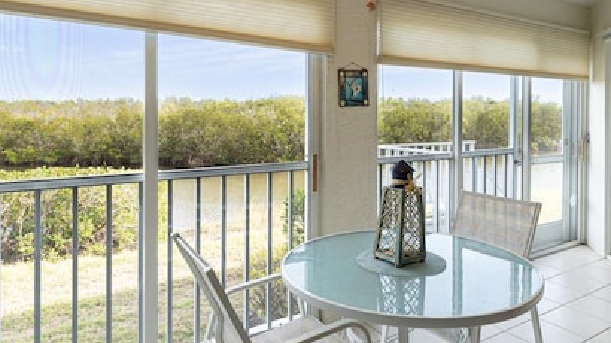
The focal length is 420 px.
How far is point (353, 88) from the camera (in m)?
2.678
